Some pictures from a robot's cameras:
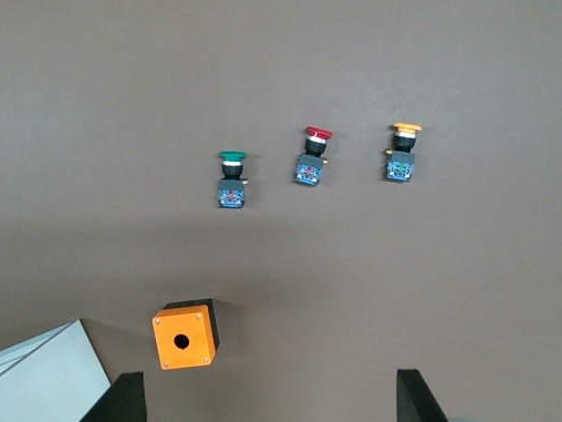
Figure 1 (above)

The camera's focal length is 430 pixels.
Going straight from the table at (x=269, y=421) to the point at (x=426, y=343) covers 28 cm.
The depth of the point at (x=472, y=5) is 57 cm.
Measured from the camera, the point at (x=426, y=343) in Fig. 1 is 64 cm away.
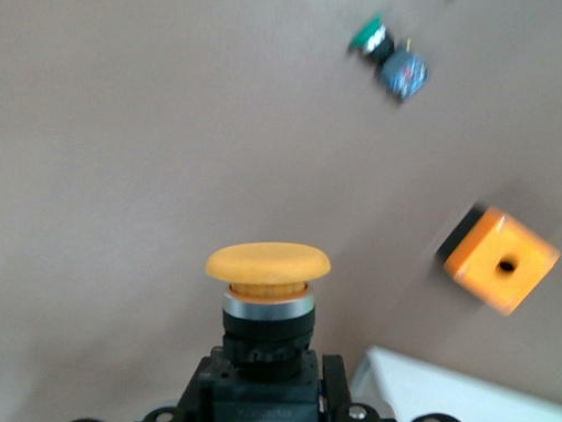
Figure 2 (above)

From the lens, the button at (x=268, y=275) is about 13 cm away.
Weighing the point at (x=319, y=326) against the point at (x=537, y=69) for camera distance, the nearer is the point at (x=537, y=69).
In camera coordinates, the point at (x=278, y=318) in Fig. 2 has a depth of 13 cm.
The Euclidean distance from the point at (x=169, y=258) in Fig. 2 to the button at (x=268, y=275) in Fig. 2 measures 38 cm.
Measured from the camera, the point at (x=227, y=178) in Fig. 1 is 62 cm away.
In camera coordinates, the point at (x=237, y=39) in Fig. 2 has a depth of 43 cm.
